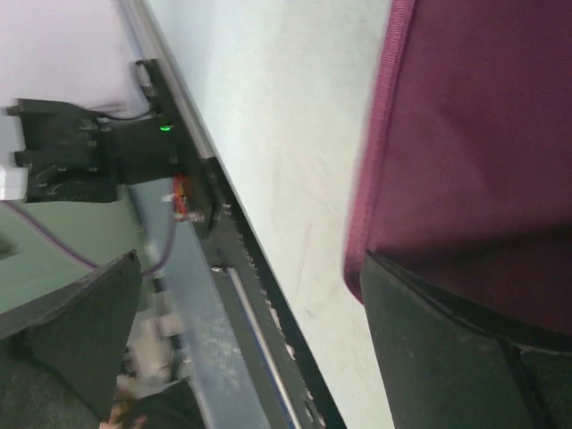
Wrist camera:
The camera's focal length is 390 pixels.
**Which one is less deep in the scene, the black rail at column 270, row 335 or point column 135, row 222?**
the black rail at column 270, row 335

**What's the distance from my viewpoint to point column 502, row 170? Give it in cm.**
10.3 cm

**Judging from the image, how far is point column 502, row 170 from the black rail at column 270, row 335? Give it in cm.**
23.7 cm

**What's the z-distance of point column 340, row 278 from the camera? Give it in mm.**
197 mm

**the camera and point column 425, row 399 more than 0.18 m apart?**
no

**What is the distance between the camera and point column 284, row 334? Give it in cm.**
28.0 cm

